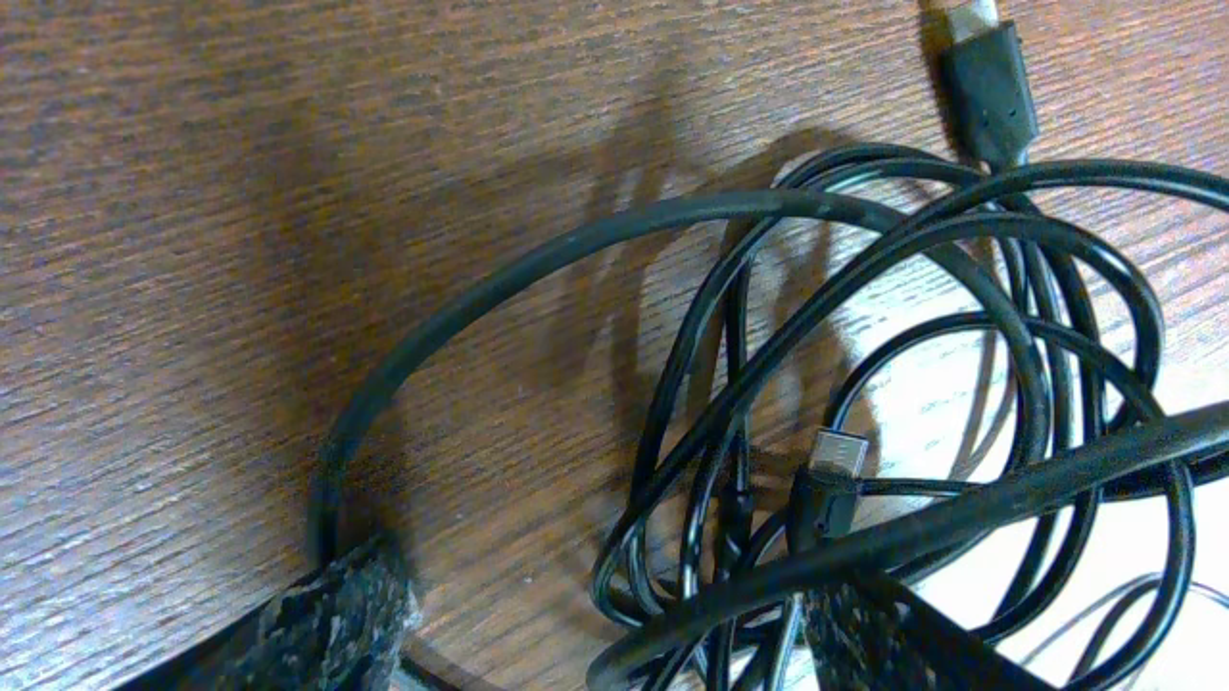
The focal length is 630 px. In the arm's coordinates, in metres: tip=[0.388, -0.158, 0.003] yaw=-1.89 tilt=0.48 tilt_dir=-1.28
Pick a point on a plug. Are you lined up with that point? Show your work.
Plug: pixel (984, 58)
Where the gripper would land: (574, 520)
Error right in the picture ≈ 0.080 m
Error up in the picture ≈ 0.084 m
Picture right, in the arm's axes = (cos(yaw), sin(yaw)) = (cos(-1.89), sin(-1.89)) = (-0.314, -0.949)
Picture up, in the arm's axes = (-sin(yaw), cos(yaw)) = (0.949, -0.314)
Move = error right × picture right + error up × picture up = 0.080 × (-0.314, -0.949) + 0.084 × (0.949, -0.314) = (0.055, -0.102) m
Goal = tip + move = (0.388, -0.158) + (0.055, -0.102) = (0.443, -0.260) m
Distance to move = √(0.055² + (-0.102)²) = 0.116 m
Lined up (within 0.02 m)? 0.116 ≥ 0.02, so no
